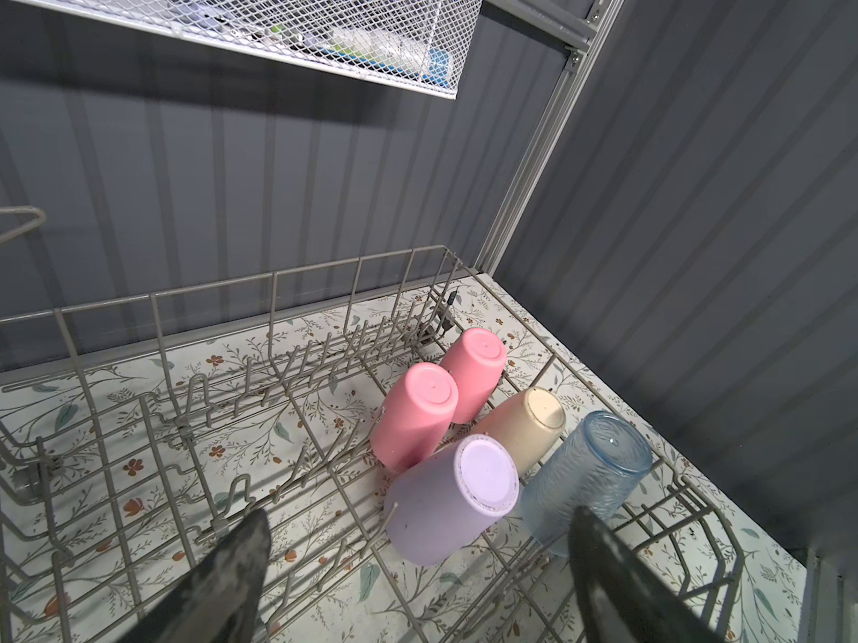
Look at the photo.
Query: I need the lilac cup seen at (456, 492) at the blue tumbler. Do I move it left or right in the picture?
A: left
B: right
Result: B
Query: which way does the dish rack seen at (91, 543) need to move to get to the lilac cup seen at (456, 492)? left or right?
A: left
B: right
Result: B
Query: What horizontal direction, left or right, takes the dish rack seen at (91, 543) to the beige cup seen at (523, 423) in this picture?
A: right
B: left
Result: A
